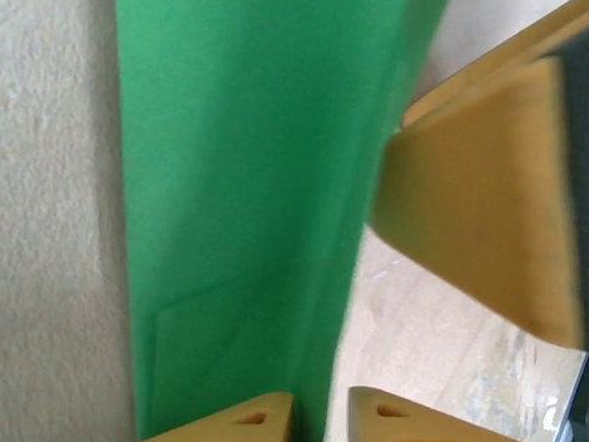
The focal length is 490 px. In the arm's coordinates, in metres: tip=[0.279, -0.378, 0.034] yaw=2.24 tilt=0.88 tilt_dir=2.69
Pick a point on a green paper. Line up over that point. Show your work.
Green paper: at (275, 49)
Where the gripper would land: (317, 409)
Offset right in the image ≈ 0.003 m
Offset up in the image ≈ 0.069 m
Image right, in the arm's axes = (cos(yaw), sin(yaw)) = (cos(2.24), sin(2.24)) = (-0.620, 0.784)
Image up, in the arm's axes = (-sin(yaw), cos(yaw)) = (-0.784, -0.620)
Move = offset right × image right + offset up × image up = 0.003 × (-0.620, 0.784) + 0.069 × (-0.784, -0.620) = (-0.056, -0.040) m
Target = tip + move = (0.279, -0.378) + (-0.056, -0.040) = (0.223, -0.418) m
Length of the move = √((-0.056)² + (-0.040)²) = 0.069 m
Already lined up (within 0.02 m)? 0.069 ≥ 0.02, so no
